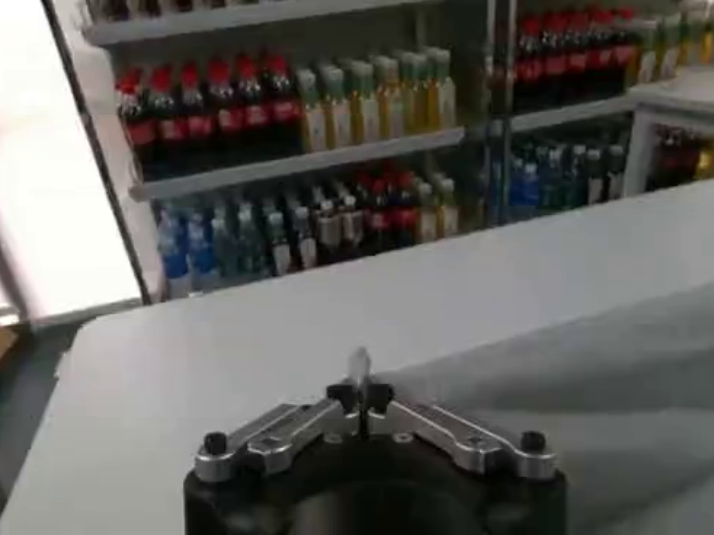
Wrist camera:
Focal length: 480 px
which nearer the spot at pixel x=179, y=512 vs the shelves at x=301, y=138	the spot at pixel x=179, y=512
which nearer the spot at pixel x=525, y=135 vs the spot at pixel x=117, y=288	the spot at pixel x=525, y=135
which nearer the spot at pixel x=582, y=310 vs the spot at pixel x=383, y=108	the spot at pixel x=582, y=310
